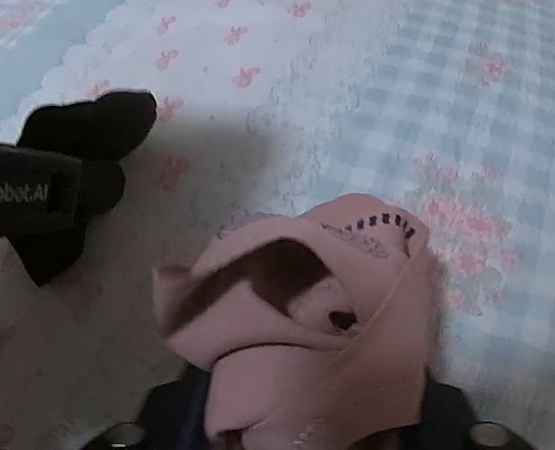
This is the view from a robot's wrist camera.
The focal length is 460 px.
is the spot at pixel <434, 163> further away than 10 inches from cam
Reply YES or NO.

NO.

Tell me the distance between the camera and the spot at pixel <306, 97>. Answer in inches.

7.9 inches.

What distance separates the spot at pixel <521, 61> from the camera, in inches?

7.7 inches.

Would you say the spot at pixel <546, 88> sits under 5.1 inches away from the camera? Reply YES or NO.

NO.

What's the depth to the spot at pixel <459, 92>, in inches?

7.4 inches.

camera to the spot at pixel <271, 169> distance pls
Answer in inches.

7.0 inches.

